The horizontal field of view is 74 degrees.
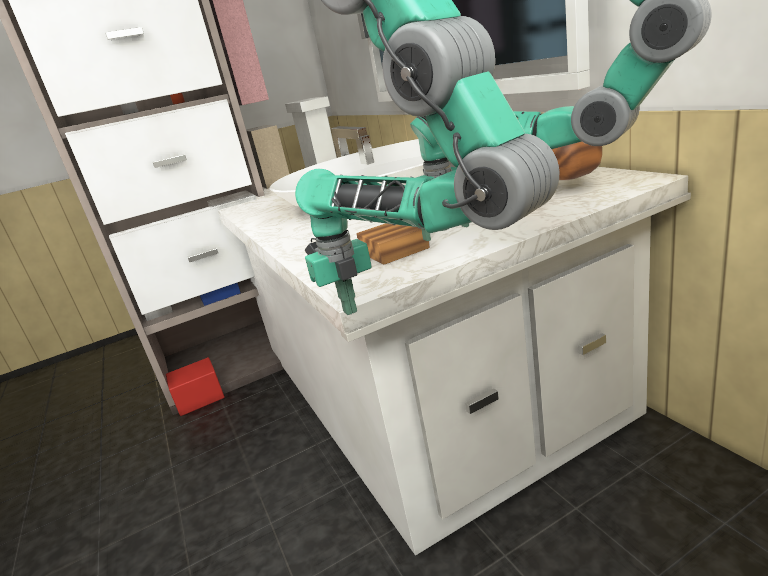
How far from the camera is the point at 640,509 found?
1544mm

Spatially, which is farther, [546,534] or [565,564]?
[546,534]

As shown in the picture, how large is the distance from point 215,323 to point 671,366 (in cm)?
238.3

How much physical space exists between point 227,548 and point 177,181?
144.7 cm

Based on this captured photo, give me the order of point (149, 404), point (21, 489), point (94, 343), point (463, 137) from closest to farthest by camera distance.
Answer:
1. point (463, 137)
2. point (21, 489)
3. point (149, 404)
4. point (94, 343)

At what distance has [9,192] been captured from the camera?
295.7 cm

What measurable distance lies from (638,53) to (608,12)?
87.2cm

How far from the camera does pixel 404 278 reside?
1181mm

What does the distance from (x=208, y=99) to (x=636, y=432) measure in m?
2.151

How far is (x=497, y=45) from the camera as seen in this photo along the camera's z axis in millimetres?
1852

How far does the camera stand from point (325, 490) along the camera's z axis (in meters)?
1.855

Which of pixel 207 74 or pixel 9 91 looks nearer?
pixel 207 74

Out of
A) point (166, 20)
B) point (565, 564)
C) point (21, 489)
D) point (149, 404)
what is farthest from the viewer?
point (149, 404)

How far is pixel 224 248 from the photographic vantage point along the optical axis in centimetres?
234.4

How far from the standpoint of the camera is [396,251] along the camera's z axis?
1288 mm

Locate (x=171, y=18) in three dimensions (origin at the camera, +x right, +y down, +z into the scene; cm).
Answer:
(-83.2, -105.5, 200.1)

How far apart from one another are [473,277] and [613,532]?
0.910m

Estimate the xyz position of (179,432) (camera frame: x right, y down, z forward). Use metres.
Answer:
(-0.941, 0.665, 2.353)

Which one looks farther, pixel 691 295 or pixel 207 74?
pixel 207 74

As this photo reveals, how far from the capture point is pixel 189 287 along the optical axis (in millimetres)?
2322

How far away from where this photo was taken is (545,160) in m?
0.609

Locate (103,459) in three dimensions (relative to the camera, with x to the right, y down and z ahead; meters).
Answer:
(-1.248, 0.763, 2.274)

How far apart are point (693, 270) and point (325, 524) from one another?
1.434m
